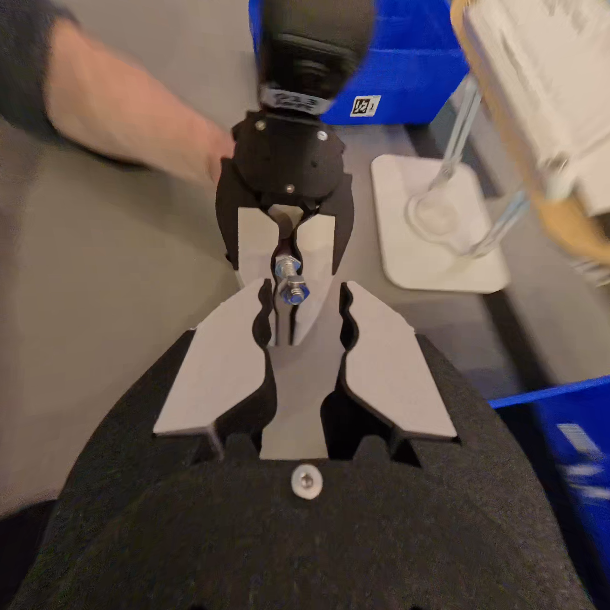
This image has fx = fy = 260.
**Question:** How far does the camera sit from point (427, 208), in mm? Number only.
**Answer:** 357

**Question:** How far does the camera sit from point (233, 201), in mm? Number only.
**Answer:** 164

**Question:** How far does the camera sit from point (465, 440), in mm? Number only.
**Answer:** 60

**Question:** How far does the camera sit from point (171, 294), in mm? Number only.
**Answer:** 286

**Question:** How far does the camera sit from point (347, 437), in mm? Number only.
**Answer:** 241

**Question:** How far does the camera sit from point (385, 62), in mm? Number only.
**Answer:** 330

